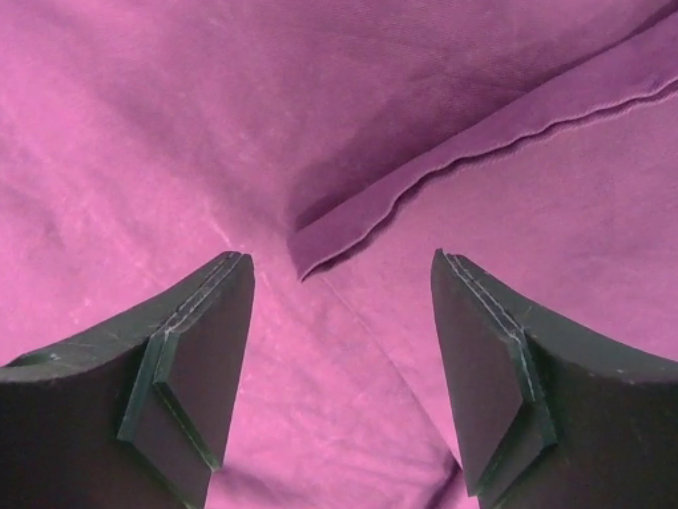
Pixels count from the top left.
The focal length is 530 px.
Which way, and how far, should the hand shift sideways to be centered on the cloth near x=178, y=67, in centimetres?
5.0 centimetres to the left
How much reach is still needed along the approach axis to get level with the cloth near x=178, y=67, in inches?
approximately 2.2 inches
